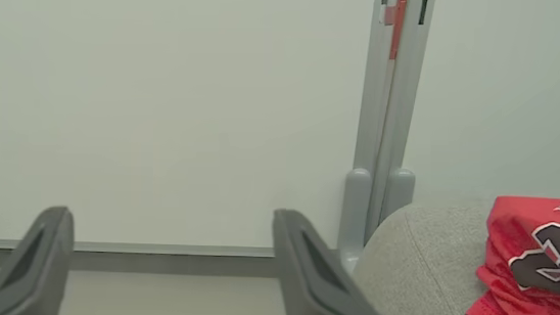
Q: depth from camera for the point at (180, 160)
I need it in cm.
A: 83.1cm
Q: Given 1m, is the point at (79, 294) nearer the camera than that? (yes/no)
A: Yes
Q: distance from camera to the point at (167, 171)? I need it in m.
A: 0.836m
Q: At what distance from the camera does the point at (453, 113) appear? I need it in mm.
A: 843mm
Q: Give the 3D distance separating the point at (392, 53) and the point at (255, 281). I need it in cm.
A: 45.1cm
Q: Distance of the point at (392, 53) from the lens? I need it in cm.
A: 80.9cm
